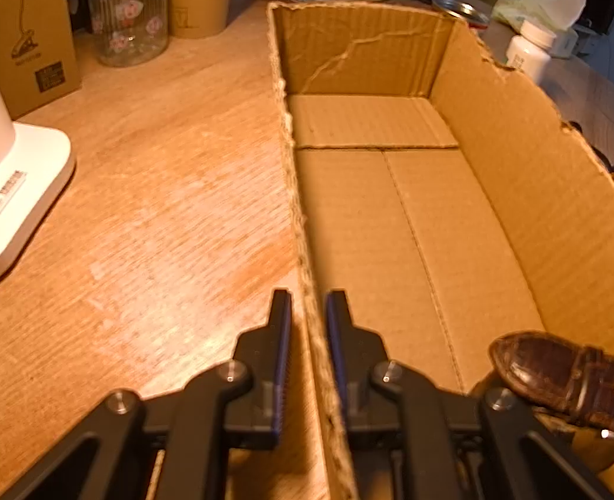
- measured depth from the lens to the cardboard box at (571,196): 0.126 m.
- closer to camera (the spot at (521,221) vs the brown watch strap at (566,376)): The brown watch strap at (566,376).
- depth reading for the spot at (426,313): 0.146 m.
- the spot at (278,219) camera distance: 0.166 m.
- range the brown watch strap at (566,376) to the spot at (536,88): 0.138 m.
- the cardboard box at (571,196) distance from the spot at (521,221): 0.035 m.
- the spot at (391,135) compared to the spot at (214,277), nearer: The spot at (214,277).
